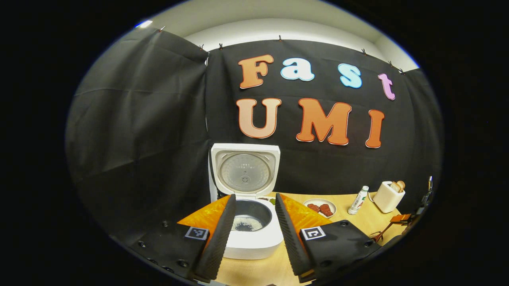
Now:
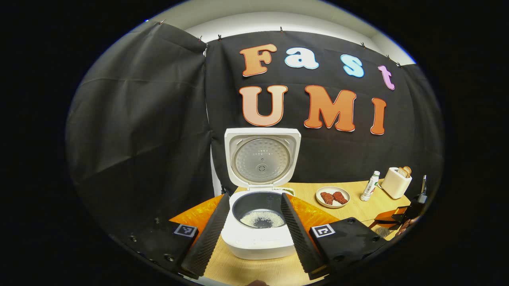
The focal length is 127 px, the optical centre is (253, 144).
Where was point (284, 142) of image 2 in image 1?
[264, 158]
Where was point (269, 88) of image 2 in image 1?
[263, 101]
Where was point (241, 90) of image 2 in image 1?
[237, 102]
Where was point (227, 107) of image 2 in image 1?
[224, 118]
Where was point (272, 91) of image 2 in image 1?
[266, 104]
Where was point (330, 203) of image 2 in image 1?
hidden
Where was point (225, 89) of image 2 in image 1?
[224, 100]
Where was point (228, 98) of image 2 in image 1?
[226, 109]
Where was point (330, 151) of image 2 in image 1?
[321, 164]
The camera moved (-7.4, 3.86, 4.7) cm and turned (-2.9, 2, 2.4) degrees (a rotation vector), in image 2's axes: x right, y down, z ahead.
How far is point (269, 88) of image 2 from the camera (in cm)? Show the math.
Same point in image 1: (263, 101)
Lens distortion: too large to triangulate
Depth by eye ~ 76.9 cm
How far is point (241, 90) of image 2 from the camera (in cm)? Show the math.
Same point in image 1: (237, 102)
Lens distortion: too large to triangulate
Depth by eye ~ 85.3 cm
